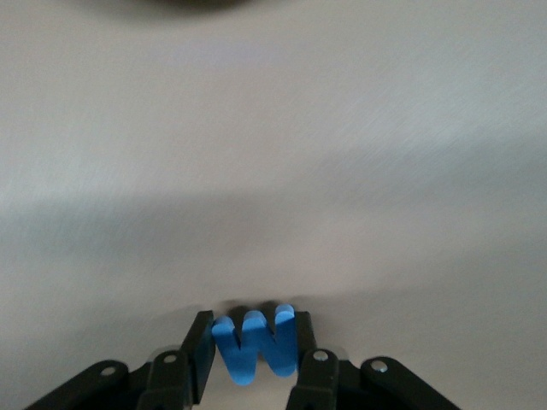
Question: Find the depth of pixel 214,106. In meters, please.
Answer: 0.162 meters.

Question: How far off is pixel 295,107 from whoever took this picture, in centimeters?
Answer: 16.1 centimeters.

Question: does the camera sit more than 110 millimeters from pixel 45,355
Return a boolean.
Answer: True

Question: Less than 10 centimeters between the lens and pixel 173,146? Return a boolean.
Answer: False

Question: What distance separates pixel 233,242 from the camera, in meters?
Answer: 0.167 meters.

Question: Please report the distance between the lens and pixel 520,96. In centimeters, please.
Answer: 15.9 centimeters.

